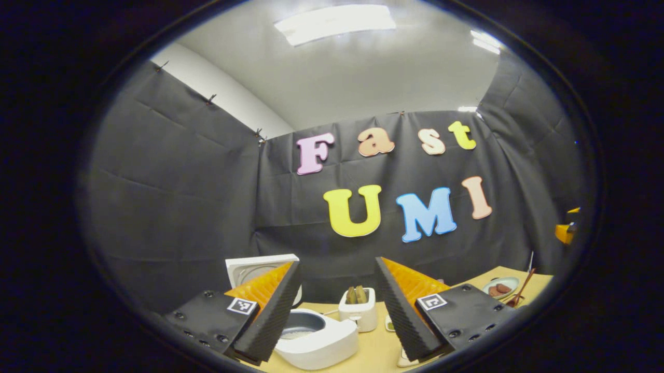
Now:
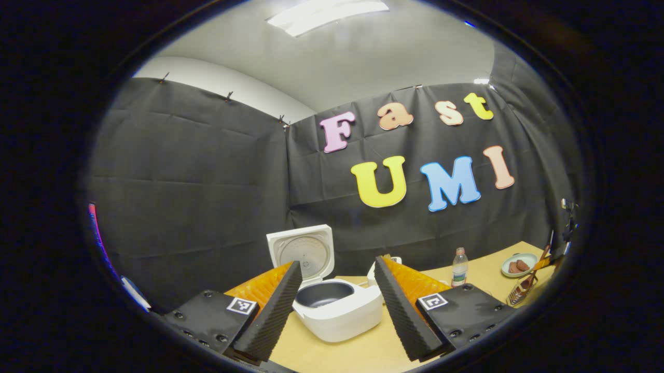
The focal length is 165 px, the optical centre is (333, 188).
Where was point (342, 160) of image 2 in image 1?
[315, 184]
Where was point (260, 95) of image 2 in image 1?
[244, 105]
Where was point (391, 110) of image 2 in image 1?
[372, 135]
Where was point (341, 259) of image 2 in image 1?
[309, 286]
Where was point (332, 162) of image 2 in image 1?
[304, 186]
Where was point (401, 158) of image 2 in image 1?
[378, 188]
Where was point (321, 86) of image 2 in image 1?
[305, 104]
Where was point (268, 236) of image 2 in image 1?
[228, 262]
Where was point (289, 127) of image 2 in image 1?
[265, 143]
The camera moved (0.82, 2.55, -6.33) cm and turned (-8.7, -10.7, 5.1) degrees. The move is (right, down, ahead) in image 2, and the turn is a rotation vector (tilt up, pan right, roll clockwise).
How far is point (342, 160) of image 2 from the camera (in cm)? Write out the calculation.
In image 1: (315, 184)
Lens distortion: small
Corrected for the turn = (315, 184) rotated by (8.7, 10.7, -5.1) degrees = (344, 159)
Parallax in x = 344 - 342 = 2 px, too small to triangulate
Depth ≈ 115.4 cm
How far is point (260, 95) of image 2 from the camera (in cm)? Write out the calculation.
In image 1: (244, 105)
Lens distortion: too large to triangulate
Depth ≈ 199.6 cm
